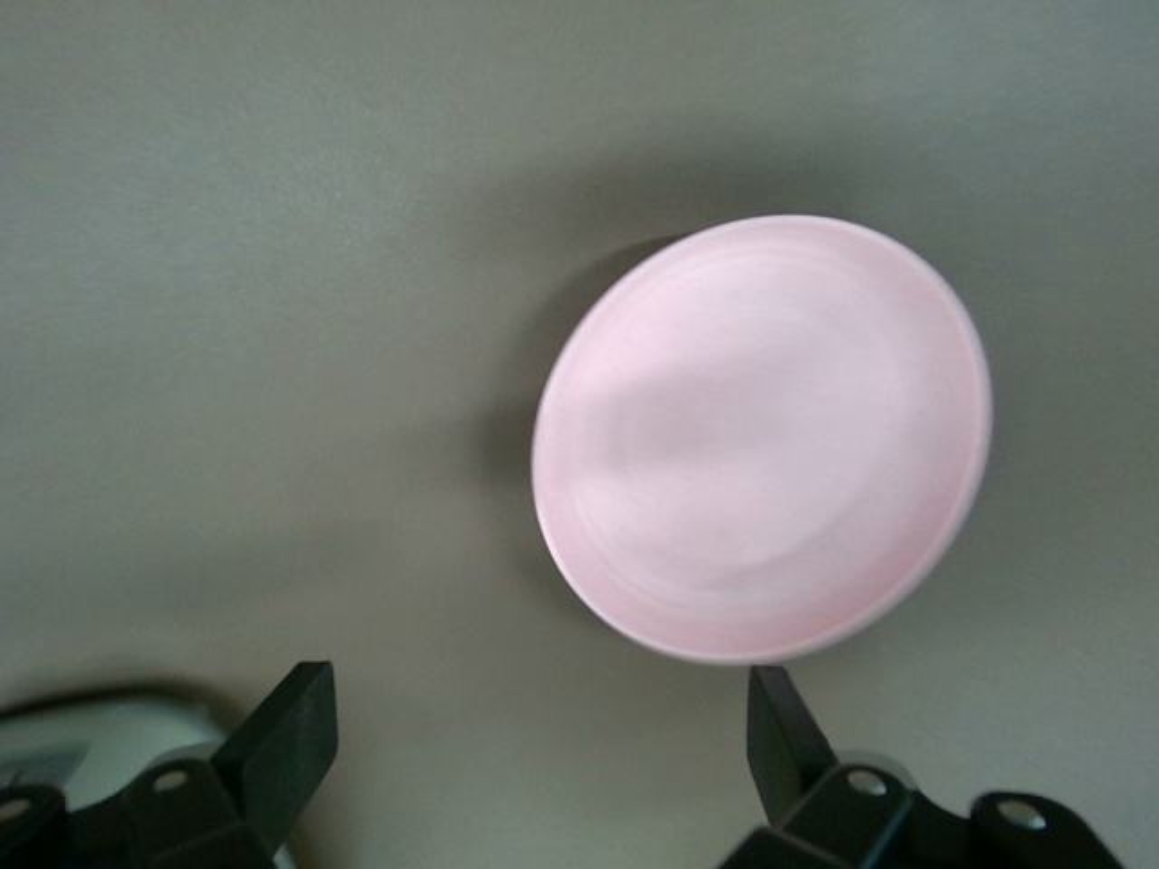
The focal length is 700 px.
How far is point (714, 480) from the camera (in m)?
0.321
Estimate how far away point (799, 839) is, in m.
0.086
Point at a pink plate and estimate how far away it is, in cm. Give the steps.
Position in the image: (763, 426)
Opposite edges: (535, 439), (987, 439)
Size in the image = 987 - 535 = 452 px
Real size ≈ 19.9 cm
Distance from the camera = focal length × real size / size in the image = 700 × 19.9 / 452 = 30.8 cm
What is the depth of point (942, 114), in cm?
28.6
